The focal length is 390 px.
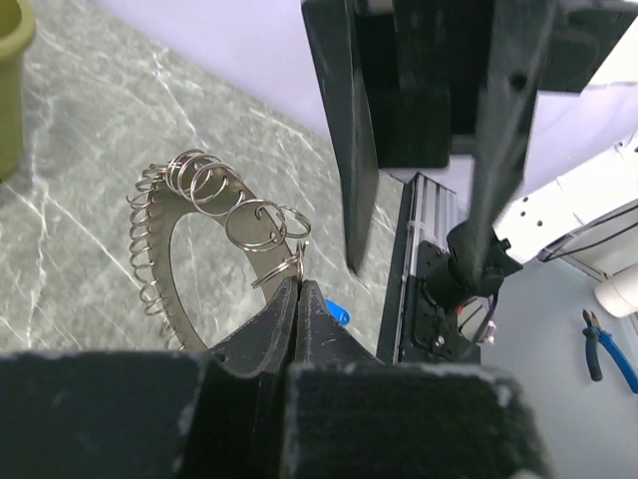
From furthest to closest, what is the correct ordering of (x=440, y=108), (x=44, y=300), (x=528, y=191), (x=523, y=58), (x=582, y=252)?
(x=582, y=252), (x=528, y=191), (x=44, y=300), (x=440, y=108), (x=523, y=58)

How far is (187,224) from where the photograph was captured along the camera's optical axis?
1.553ft

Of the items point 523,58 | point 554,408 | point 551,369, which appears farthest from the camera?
point 551,369

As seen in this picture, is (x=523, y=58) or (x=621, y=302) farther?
(x=621, y=302)

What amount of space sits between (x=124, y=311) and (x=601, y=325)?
0.825 metres

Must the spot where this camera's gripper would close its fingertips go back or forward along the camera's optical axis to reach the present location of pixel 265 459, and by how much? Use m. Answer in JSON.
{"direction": "back", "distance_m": 0.083}

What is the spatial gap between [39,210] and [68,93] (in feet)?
0.663

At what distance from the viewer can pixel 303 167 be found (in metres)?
0.637

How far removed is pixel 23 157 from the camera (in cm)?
43.0

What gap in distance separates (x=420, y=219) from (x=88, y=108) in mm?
534

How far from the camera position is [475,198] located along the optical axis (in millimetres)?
155

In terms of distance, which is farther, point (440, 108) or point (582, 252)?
point (582, 252)

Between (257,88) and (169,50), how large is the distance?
0.526 ft

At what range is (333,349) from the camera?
82mm

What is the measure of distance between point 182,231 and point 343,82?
0.349 m

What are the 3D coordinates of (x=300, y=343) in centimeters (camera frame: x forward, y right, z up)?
(8.7, -0.4, -2.3)

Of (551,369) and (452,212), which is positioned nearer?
(551,369)

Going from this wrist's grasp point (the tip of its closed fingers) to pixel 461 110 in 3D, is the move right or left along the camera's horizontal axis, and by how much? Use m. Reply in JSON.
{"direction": "right", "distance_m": 0.076}

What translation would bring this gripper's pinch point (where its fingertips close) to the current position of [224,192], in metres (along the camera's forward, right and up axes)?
(0.016, -0.033, 0.039)

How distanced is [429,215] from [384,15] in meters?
0.569

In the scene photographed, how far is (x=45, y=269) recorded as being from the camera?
1.212 feet

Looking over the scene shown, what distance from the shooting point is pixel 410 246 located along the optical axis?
63.8cm

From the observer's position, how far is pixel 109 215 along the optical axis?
43.4 centimetres

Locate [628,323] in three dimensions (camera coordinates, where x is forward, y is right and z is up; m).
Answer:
(0.791, 0.637, -0.168)

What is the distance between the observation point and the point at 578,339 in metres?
0.682

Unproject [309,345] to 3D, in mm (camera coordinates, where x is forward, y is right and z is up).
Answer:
(84, -2, -22)

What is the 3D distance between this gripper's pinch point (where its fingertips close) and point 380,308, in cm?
39.4
